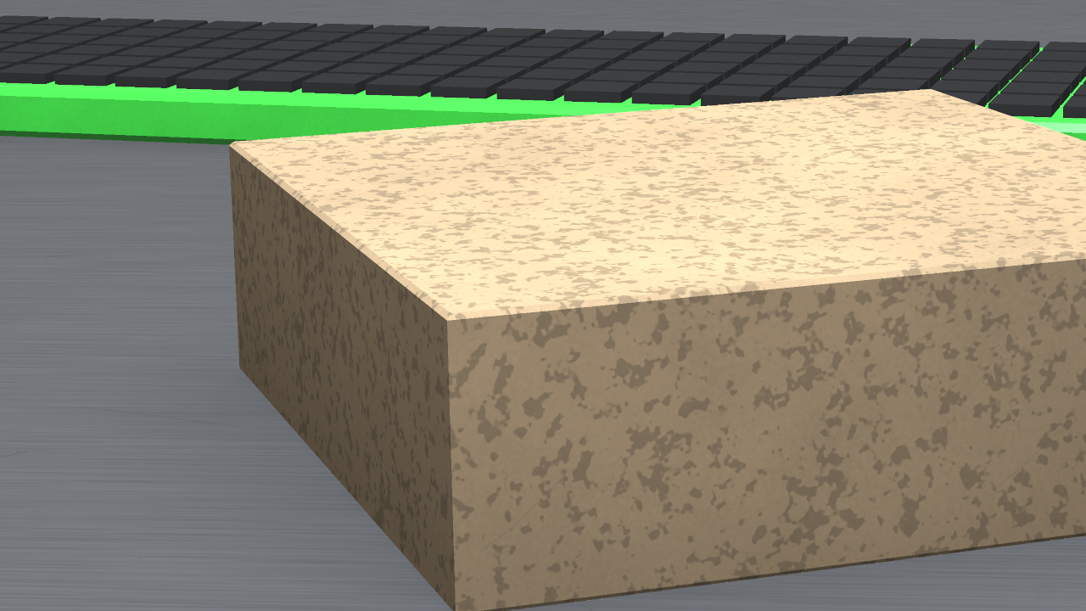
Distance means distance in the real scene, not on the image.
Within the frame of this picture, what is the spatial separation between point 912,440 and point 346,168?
0.424 feet

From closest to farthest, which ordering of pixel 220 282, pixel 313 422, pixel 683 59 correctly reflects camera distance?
pixel 313 422 < pixel 220 282 < pixel 683 59

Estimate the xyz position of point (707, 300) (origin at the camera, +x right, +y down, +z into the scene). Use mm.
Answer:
(24, -1, 406)

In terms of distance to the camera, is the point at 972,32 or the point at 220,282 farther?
the point at 972,32

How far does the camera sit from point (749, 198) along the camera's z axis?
0.469m

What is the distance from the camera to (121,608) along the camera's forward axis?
413mm

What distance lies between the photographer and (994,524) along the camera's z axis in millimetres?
429

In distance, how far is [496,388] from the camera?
399 mm

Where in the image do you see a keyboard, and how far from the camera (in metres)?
[470, 75], 0.783 metres

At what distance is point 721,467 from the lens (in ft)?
1.354

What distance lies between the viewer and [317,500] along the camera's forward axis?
1.514ft

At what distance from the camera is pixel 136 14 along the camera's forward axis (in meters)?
1.051

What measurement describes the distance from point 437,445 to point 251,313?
128mm

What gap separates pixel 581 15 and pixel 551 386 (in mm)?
634

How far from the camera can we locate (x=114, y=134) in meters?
0.790

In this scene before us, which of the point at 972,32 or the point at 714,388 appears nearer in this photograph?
the point at 714,388

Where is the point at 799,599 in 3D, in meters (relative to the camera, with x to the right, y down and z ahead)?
(0.037, 0.043, 0.410)

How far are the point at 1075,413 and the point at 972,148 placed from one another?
91 millimetres
